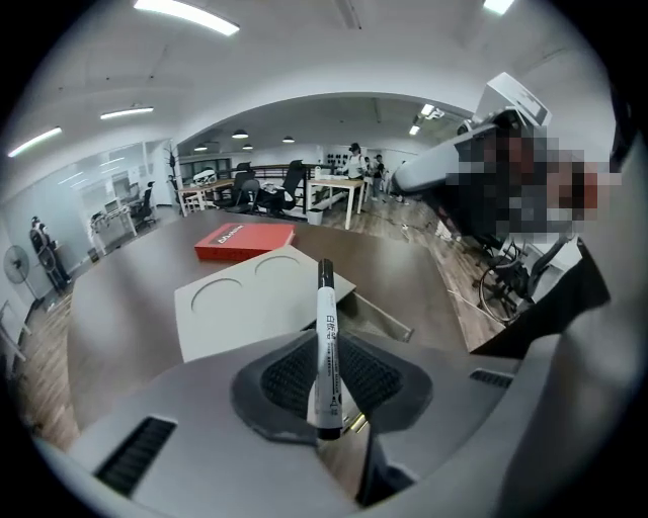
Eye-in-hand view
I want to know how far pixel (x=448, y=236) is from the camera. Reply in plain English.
Close to 269.7 cm.
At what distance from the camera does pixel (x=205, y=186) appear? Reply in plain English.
218.4 cm, roughly.
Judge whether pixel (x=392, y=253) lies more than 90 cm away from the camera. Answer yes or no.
no
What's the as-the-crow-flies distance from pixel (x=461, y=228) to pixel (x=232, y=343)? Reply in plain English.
That's roughly 27.6 cm.
